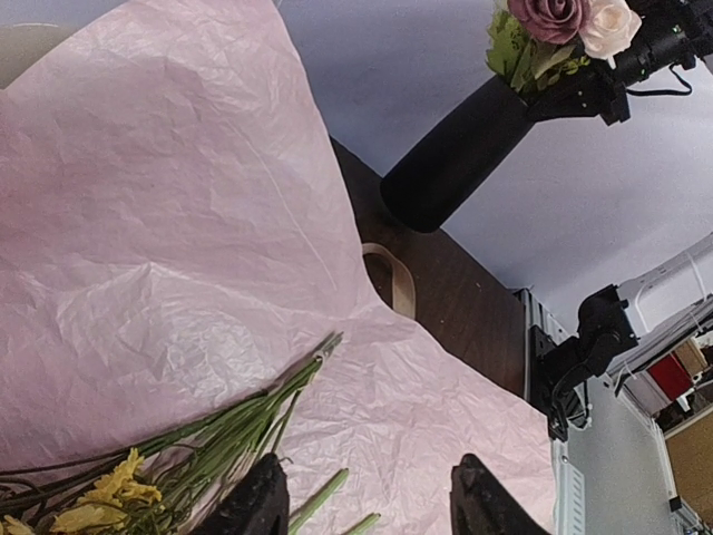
Next target the vase: what gripper-frame move gets the fingertips there?
a. 9.1 cm to the left, 3.2 cm up and 37.8 cm forward
b. 9.1 cm to the right, 3.2 cm down and 37.8 cm forward
c. 9.1 cm to the right, 3.2 cm up and 37.8 cm forward
d. 9.1 cm to the left, 3.2 cm down and 37.8 cm forward
Answer: c
